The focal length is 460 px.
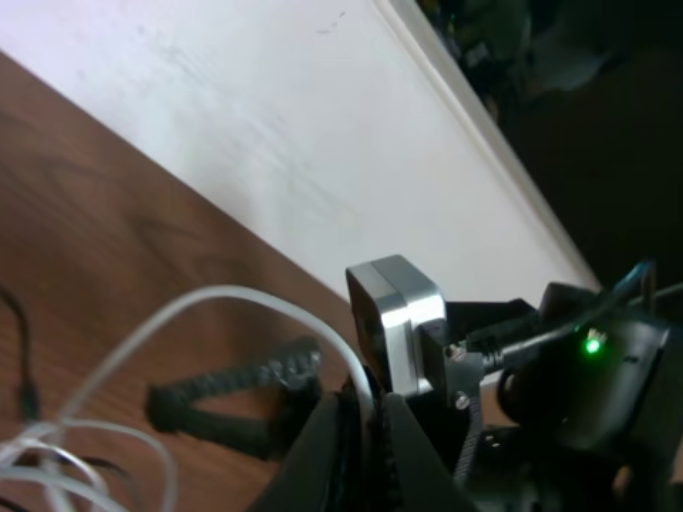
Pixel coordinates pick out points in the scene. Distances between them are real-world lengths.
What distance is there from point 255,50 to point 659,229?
0.82 metres

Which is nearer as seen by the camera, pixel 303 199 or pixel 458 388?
pixel 458 388

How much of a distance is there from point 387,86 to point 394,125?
0.06m

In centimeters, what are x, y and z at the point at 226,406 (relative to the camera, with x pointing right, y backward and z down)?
(-13.4, -54.9, 17.7)

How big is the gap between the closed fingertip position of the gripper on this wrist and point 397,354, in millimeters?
61

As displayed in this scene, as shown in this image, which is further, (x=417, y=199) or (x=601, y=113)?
(x=601, y=113)

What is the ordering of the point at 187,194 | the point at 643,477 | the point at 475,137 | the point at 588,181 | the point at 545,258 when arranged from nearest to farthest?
the point at 643,477 → the point at 475,137 → the point at 187,194 → the point at 545,258 → the point at 588,181

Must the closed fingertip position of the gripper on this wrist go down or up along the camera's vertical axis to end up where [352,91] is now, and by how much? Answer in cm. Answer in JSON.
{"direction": "up", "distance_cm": 22.6}

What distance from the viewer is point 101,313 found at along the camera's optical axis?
49.2 cm

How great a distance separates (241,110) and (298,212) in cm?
18.1

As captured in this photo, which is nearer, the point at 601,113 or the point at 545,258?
the point at 545,258

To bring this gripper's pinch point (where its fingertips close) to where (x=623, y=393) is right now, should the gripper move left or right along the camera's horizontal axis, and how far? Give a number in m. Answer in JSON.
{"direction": "right", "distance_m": 0.112}

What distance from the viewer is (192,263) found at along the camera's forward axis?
2.010 ft

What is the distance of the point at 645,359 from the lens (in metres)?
0.18

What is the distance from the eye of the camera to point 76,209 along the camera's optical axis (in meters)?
0.51

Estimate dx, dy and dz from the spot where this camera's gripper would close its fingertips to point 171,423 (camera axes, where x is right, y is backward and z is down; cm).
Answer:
(-7.9, -11.2, 4.0)

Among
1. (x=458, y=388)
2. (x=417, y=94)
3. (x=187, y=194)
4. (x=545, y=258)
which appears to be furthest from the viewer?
(x=545, y=258)

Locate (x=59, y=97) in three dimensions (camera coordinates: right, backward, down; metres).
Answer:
(-0.328, -0.549, -0.185)

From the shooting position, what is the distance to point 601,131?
3.246 feet

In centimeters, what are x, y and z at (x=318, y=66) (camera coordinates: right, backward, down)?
(-2.6, -51.7, -21.2)

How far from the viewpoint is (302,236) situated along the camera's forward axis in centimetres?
73.6

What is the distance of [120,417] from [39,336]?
0.356 feet

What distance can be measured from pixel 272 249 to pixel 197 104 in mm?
265

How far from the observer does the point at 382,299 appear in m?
0.15

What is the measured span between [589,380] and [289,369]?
0.13 metres

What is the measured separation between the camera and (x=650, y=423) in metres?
0.18

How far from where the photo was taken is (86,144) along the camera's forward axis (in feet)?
1.82
